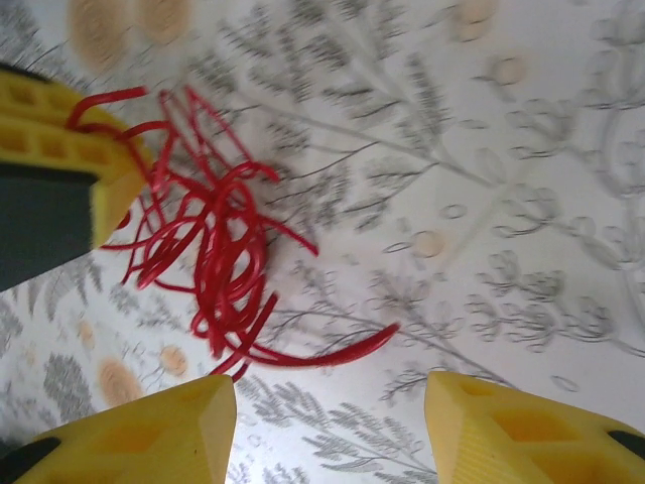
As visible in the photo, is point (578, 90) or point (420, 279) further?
point (420, 279)

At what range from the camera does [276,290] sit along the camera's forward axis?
0.524 feet

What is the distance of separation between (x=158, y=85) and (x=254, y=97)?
50 millimetres

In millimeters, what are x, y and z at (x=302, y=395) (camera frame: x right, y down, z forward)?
(-10, 65, 165)

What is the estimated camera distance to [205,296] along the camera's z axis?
14.6 centimetres

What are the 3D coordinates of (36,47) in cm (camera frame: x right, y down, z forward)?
(-14.6, -9.8, 19.6)

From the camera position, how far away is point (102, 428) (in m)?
0.07

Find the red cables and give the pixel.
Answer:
(217, 252)

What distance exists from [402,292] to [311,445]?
0.278 ft

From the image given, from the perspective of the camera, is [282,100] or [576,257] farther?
[282,100]

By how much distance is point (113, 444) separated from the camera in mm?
67

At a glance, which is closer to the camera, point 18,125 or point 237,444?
point 18,125

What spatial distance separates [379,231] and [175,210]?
0.312 feet

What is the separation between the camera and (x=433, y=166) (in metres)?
0.12

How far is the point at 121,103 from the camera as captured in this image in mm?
177

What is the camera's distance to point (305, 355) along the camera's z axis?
160 mm

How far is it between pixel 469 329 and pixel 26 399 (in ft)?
1.07

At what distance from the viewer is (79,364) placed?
0.802ft
